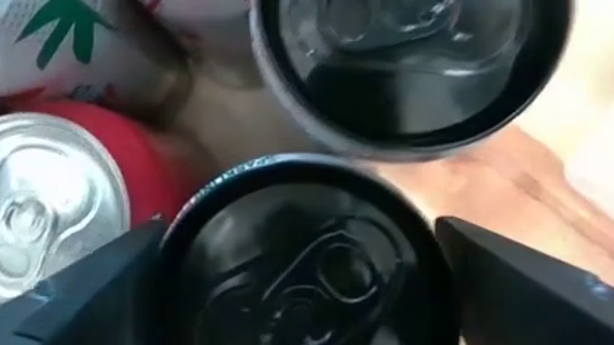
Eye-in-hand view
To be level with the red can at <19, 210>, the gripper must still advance 1.8 cm.
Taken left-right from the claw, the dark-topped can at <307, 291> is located 0.3 cm to the left.
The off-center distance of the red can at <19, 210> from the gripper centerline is 7.7 cm to the left.
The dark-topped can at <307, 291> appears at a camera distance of 8.8 cm.
